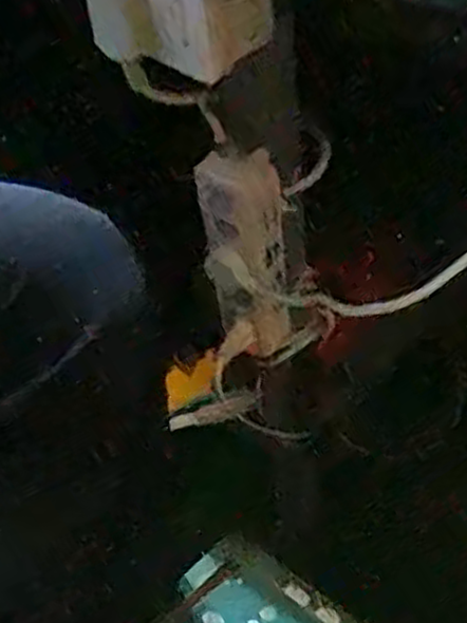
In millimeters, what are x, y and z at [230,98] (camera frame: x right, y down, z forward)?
(1, -136, 562)

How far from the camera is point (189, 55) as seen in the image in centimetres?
48.6

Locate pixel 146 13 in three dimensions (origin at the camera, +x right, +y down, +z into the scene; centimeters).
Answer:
(-4.5, -16.2, 49.4)

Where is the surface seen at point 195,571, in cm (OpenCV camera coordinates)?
(-3.5, 23.0, 66.2)

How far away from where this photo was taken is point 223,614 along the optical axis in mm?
631

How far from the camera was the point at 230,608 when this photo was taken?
634 millimetres

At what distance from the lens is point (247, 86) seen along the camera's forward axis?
0.56 metres

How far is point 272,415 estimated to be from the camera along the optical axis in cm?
80.6

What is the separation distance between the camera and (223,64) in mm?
480

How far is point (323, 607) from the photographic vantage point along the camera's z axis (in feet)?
1.97

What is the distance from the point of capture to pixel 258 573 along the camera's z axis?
0.65 m

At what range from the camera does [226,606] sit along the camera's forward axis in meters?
0.64
